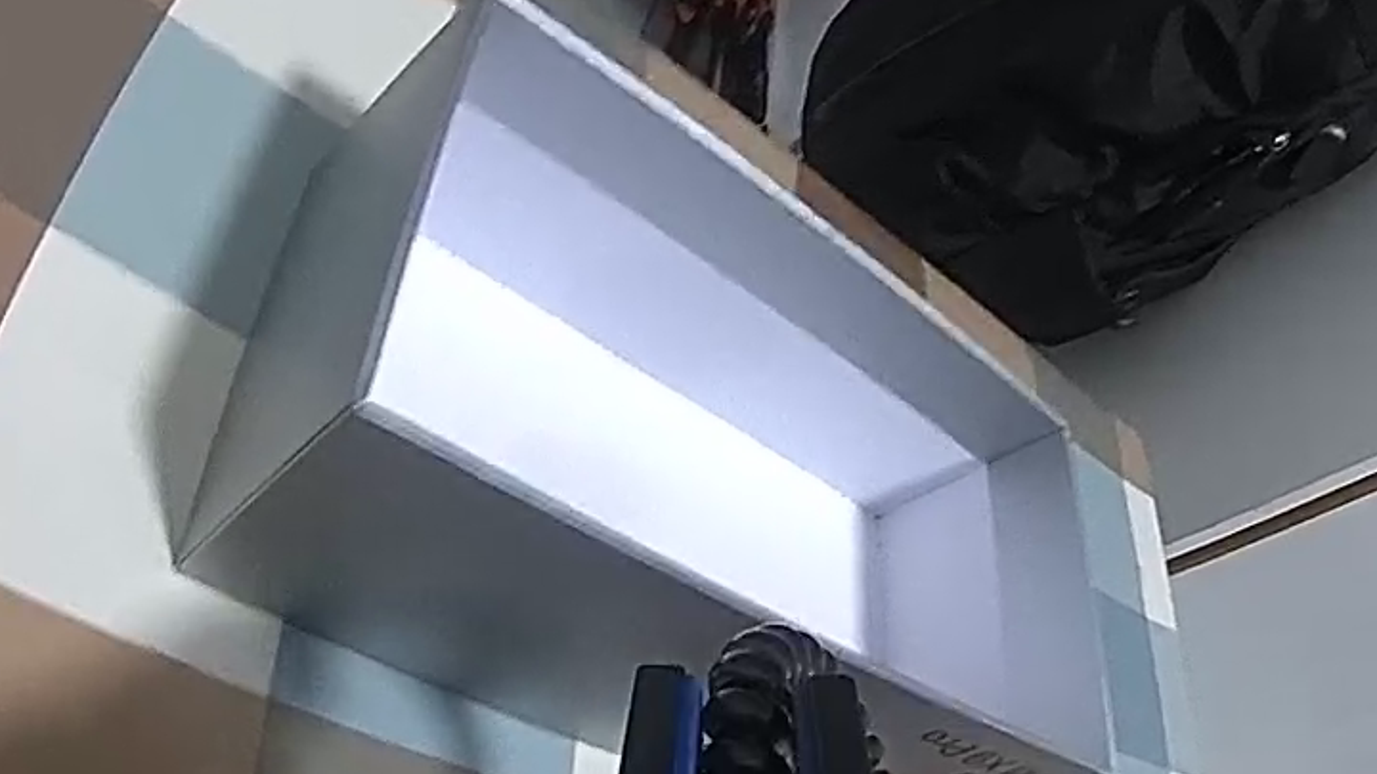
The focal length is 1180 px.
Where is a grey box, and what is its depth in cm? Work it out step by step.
Position in the image: (572, 400)
Edge pixels: (593, 740), (821, 221)
Apparent size = √((821 - 593)² + (740 - 221)²) = 567 px
Actual size ≈ 11.4 cm
Depth = focal length × actual size / apparent size = 1180 × 11.4 / 567 = 23.7 cm
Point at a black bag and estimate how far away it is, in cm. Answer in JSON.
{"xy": [1146, 46], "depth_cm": 52.4}
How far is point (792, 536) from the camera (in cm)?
29.3
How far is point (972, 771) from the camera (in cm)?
22.7
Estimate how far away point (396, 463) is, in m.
0.146
